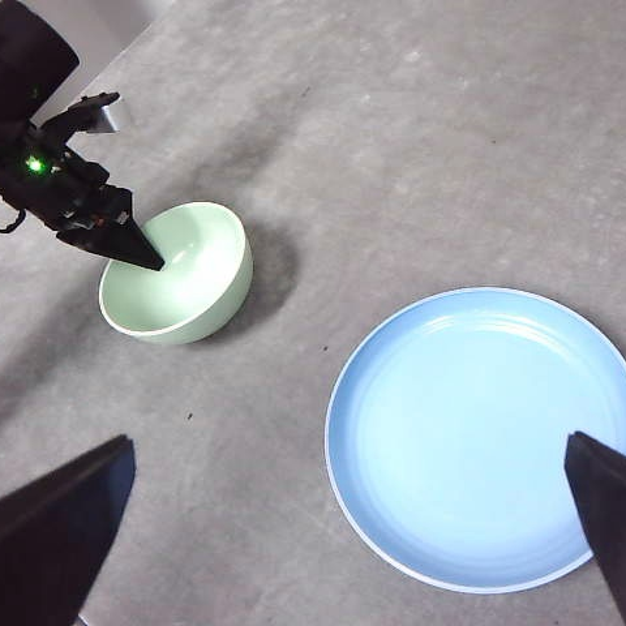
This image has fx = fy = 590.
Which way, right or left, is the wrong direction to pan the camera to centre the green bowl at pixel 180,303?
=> Right
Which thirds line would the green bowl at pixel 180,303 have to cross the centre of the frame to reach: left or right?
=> Right
